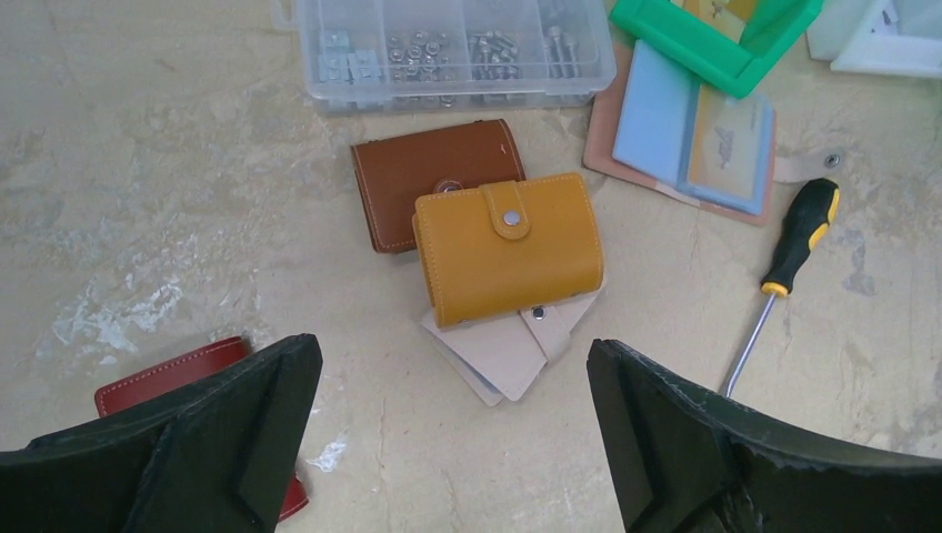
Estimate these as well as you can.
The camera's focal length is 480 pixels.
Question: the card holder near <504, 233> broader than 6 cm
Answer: yes

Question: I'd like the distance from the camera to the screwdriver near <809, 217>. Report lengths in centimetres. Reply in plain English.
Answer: In this image, the depth of the screwdriver near <809, 217> is roughly 35.5 cm.

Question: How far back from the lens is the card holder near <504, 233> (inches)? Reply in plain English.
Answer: In this image, the depth of the card holder near <504, 233> is roughly 10.7 in.

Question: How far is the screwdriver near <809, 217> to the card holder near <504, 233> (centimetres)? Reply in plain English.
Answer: The estimated distance from the card holder near <504, 233> to the screwdriver near <809, 217> is 24.9 cm.

